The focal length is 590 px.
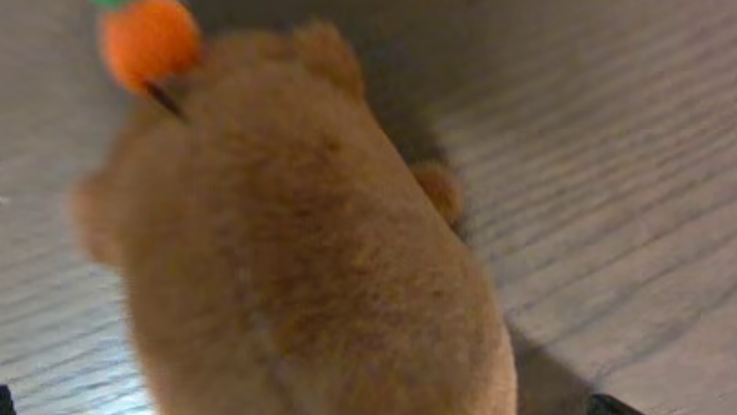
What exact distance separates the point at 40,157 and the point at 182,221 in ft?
0.282

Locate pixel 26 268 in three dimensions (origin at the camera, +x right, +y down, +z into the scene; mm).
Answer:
(-101, 18, 162)

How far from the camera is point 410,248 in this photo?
103mm

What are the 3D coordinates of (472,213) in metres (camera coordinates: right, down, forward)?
(0.029, 0.002, 0.176)

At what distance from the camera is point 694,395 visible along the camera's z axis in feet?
0.622

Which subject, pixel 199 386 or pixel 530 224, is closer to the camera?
pixel 199 386

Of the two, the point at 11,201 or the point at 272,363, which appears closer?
the point at 272,363

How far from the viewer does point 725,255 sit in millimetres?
186

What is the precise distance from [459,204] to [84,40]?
0.116m

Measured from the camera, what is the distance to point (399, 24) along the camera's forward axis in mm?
168

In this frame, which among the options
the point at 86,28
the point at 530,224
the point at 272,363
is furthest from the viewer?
the point at 530,224

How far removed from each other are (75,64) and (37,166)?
0.031 m

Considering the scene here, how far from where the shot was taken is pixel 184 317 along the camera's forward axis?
0.097m

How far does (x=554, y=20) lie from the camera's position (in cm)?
17.3

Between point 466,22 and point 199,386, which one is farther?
point 466,22

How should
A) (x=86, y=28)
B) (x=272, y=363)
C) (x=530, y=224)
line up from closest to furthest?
(x=272, y=363), (x=86, y=28), (x=530, y=224)

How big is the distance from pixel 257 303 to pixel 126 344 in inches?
3.78

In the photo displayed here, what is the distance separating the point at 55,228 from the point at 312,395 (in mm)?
113

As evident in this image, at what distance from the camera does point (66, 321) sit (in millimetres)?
165

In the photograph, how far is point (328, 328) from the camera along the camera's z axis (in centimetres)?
9.4

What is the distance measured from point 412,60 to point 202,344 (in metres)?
0.106

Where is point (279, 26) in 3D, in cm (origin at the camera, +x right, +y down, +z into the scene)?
(-2.5, -5.1, 16.4)

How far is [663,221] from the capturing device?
183mm
